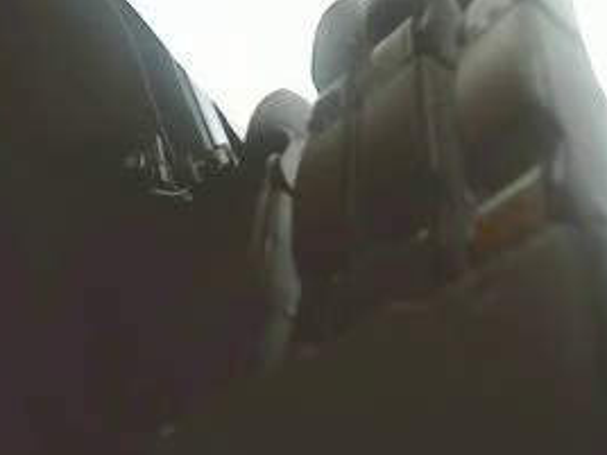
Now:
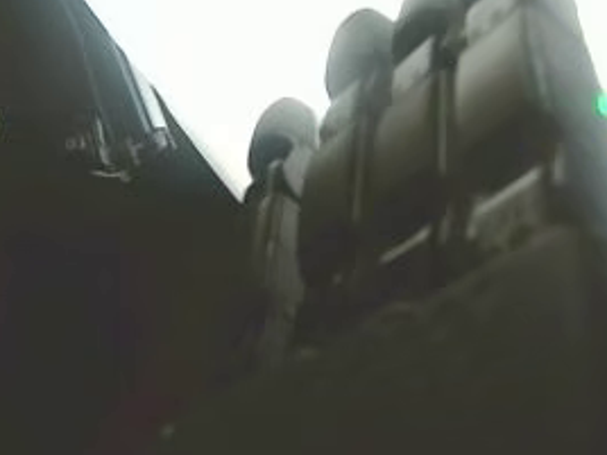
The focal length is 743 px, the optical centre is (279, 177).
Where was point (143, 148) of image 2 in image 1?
[205, 165]
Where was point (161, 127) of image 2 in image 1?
[223, 144]
